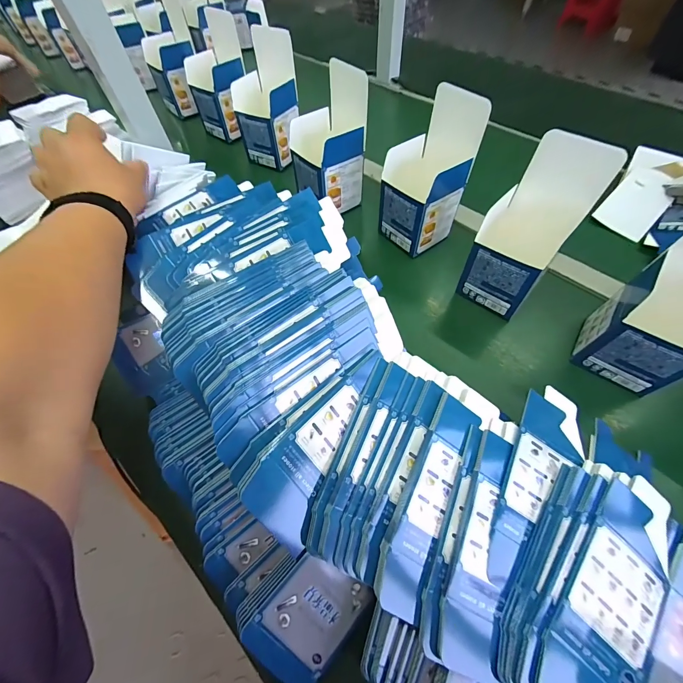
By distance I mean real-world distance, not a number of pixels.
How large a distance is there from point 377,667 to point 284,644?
6.9 centimetres

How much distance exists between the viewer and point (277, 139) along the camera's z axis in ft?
1.899

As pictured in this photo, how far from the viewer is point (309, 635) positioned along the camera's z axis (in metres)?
0.243

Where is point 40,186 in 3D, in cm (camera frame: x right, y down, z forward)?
(-31.9, -16.5, 33.8)

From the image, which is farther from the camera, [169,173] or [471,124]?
[169,173]

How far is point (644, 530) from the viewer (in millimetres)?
250

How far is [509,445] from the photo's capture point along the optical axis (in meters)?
0.273

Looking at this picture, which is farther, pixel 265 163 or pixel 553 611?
pixel 265 163

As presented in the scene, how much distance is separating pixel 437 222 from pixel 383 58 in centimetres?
54.3

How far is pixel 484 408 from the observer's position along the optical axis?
0.949 feet

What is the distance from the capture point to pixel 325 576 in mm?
251

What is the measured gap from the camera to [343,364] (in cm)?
28.0

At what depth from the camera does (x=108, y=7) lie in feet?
2.512

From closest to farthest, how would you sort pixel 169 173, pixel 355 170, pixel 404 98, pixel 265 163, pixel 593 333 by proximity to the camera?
pixel 593 333 → pixel 169 173 → pixel 355 170 → pixel 265 163 → pixel 404 98

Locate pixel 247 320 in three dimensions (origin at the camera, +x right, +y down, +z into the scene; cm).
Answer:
(-8.3, -1.9, 28.2)

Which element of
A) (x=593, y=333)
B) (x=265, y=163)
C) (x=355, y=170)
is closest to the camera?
(x=593, y=333)

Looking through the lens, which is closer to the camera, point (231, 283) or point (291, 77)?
point (231, 283)

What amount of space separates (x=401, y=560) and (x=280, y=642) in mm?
108

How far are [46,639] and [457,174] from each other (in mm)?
536

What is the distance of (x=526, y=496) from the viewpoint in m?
0.260

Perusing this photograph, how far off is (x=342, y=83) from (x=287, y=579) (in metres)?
0.583

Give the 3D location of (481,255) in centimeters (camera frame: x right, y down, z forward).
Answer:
(16.8, -10.3, 38.1)

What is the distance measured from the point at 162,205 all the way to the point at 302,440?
362 millimetres
